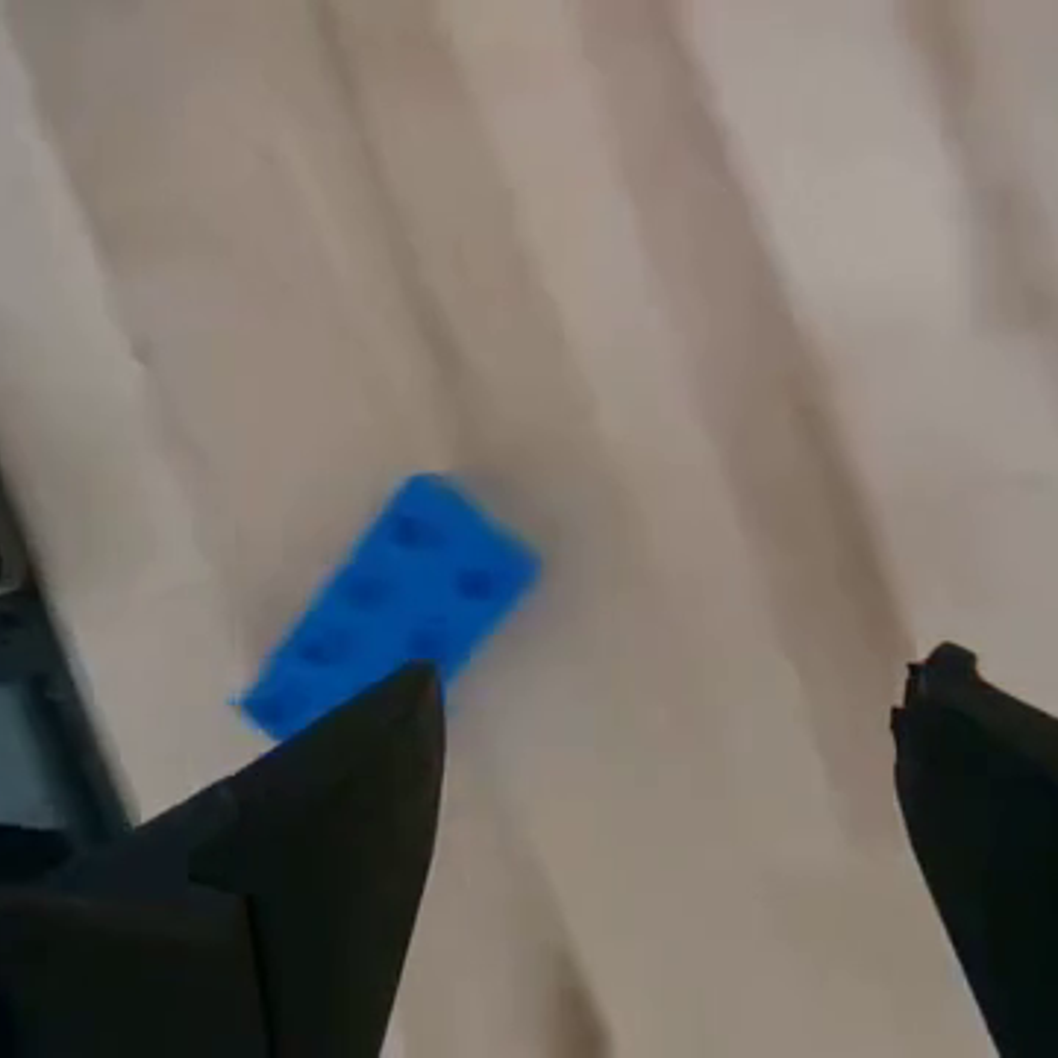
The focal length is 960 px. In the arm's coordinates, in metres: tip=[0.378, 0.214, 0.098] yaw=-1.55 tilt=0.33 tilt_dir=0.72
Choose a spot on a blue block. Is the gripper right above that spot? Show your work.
Blue block: at (395, 601)
Spot straight below the gripper: (718, 577)
Offset right in the picture: about -0.061 m
Offset up in the picture: about -0.004 m
Picture right, in the arm's axes = (cos(yaw), sin(yaw)) = (cos(-1.55), sin(-1.55)) = (0.021, -1.000)
Picture up, in the arm's axes = (-sin(yaw), cos(yaw)) = (1.000, 0.021)
Move = offset right * picture right + offset up * picture up = -0.061 * (0.021, -1.000) + (-0.004) * (1.000, 0.021) = (-0.005, 0.061) m
Target = tip + move = (0.378, 0.214) + (-0.005, 0.061) = (0.373, 0.275) m
Length of the move = sqrt((-0.005)^2 + 0.061^2) = 0.061 m
Lined up (within 0.02 m)? 0.061 >= 0.02, so no
